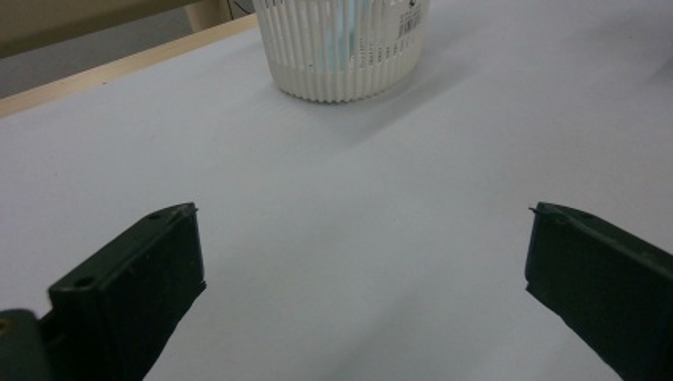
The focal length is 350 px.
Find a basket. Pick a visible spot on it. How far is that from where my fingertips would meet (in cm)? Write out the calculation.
Where the fingertips would meet: pixel (366, 213), depth ≈ 11.4 cm
Basket: pixel (345, 48), depth ≈ 24.9 cm
Forward = object depth - fingertip depth = 24.9 - 11.4 = 13.5 cm
Right of the fingertips ≈ -0.3 cm
Down from the fingertips ≈ -11.1 cm
Total distance = √(forward² + right² + down²) = √(13.5² + (-0.3)² + (-11.1)²) = 17.5 cm
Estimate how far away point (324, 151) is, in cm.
25.3
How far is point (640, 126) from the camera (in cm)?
26.0
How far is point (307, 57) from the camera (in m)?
0.260
